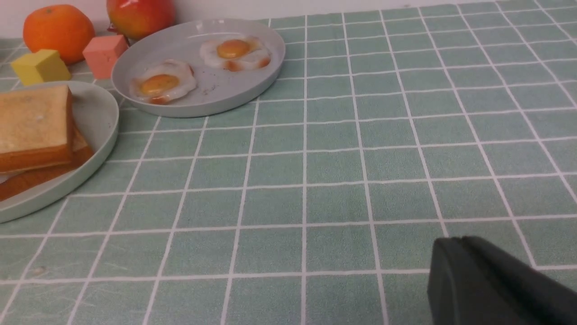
Input: What's the straight distance from the spot at pixel (x=227, y=219) over to the spot at pixel (x=297, y=168)?
(A) 0.044 m
(B) 0.072 m
Output: B
Input: What's the straight distance from the spot at pixel (x=504, y=20) over to the spot at pixel (x=76, y=105)?
(A) 1.210 m
(B) 0.491 m
(C) 0.771 m
Output: B
Input: What's the straight distance from the spot at pixel (x=327, y=204) over to the spot at pixel (x=370, y=58)?
(A) 0.115 m
(B) 0.061 m
(C) 0.216 m
(D) 0.033 m
Output: C
Input: If you measured from the camera, would the spot at pixel (x=227, y=219) or the spot at pixel (x=504, y=20) be closer?
(A) the spot at pixel (x=227, y=219)
(B) the spot at pixel (x=504, y=20)
Output: A
Input: Say which is more distant from the camera: the spot at pixel (x=76, y=105) or the spot at pixel (x=297, y=168).
(A) the spot at pixel (x=76, y=105)
(B) the spot at pixel (x=297, y=168)
Output: A
